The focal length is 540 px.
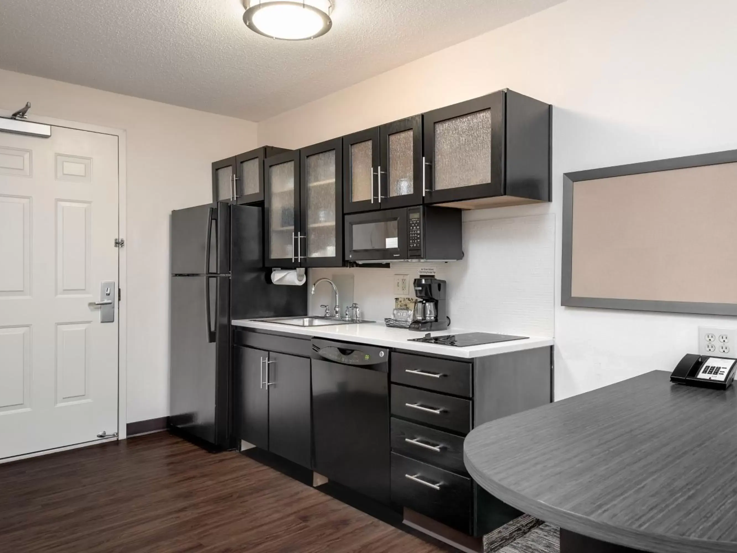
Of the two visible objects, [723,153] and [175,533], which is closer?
[723,153]

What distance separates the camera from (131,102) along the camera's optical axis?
3960 mm

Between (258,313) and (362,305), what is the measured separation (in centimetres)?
73

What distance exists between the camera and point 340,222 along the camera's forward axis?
128 inches

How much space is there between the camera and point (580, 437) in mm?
1215

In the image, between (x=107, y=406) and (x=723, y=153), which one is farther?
(x=107, y=406)

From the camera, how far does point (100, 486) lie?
3.03 meters

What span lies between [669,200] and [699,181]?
12cm

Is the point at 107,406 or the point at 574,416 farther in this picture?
the point at 107,406

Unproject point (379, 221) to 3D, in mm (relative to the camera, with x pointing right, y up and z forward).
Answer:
(59, 303, 2999)

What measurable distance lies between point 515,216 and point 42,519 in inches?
108

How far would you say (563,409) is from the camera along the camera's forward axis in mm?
1489

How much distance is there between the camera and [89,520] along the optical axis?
2.61 meters

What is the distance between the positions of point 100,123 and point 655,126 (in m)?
3.48

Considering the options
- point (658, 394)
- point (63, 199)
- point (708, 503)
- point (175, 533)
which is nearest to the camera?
point (708, 503)

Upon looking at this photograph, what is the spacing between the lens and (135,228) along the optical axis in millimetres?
3959

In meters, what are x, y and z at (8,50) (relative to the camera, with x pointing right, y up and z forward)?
(-2.08, 1.31, 3.12)

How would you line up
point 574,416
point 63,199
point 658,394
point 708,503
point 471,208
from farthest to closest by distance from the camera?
1. point 63,199
2. point 471,208
3. point 658,394
4. point 574,416
5. point 708,503

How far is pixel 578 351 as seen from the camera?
8.18ft

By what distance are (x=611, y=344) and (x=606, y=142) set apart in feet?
2.90

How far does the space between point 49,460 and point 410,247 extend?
2702mm

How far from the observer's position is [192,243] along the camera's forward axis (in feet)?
12.5

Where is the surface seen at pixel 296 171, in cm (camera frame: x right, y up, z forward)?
(-48, 69, 357)
